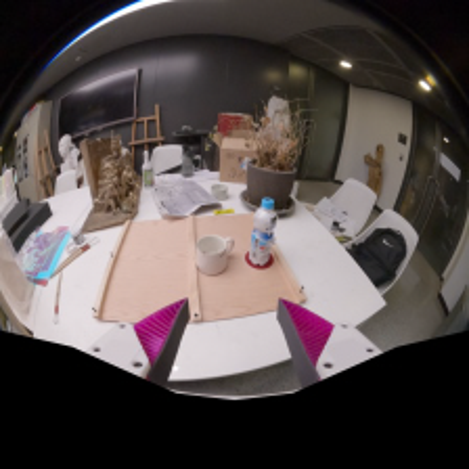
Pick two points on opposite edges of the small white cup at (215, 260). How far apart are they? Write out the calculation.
Actual size ~ 11.6 cm
Opposite edges: (215, 235), (215, 275)
Size in pixels = 275 - 235 = 40 px
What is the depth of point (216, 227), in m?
0.706
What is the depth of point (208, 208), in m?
0.819
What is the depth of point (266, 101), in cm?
231.6
